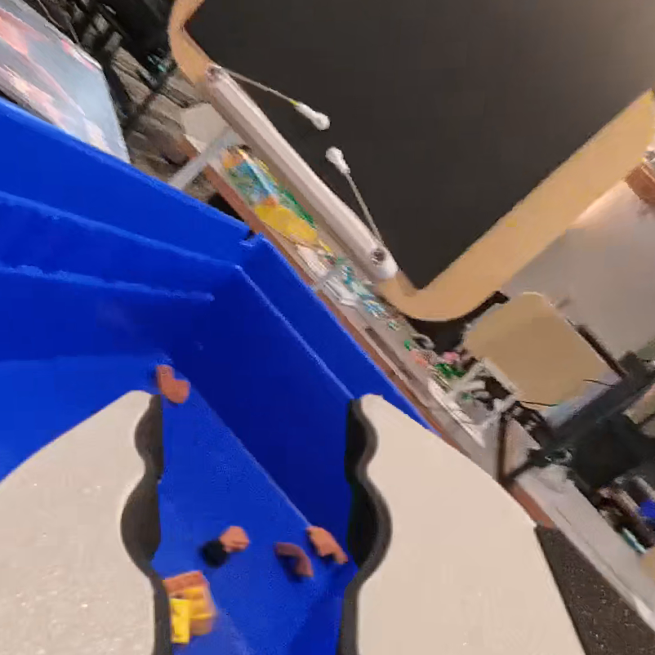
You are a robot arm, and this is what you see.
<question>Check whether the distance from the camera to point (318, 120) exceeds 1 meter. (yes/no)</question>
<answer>no</answer>
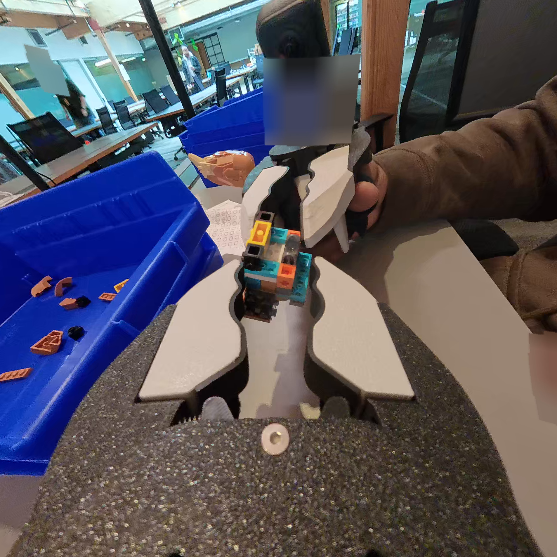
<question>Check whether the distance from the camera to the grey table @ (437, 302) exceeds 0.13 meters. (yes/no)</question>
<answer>yes</answer>
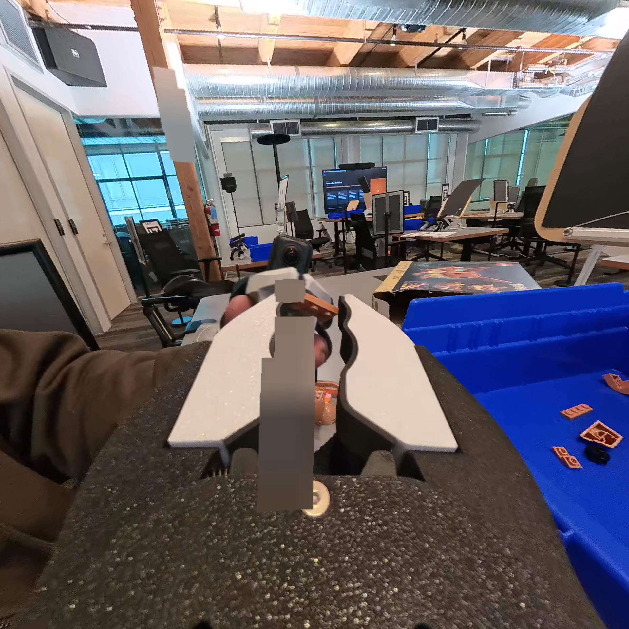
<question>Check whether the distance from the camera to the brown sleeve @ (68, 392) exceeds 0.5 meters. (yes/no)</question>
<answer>no</answer>
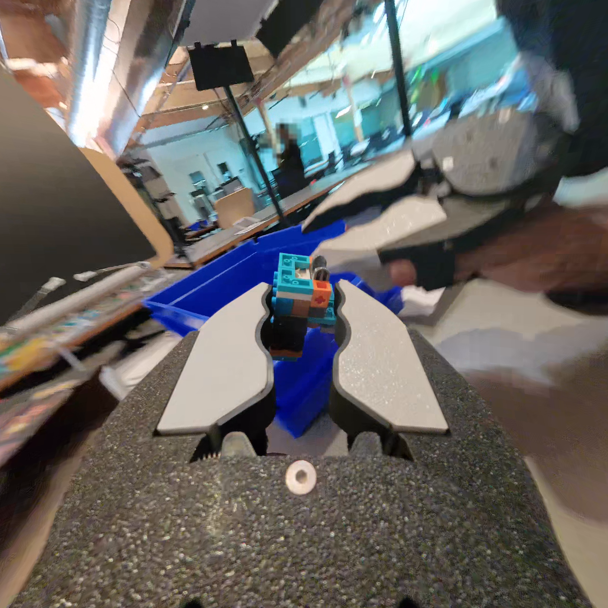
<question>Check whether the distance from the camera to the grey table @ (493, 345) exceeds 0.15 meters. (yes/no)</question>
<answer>yes</answer>
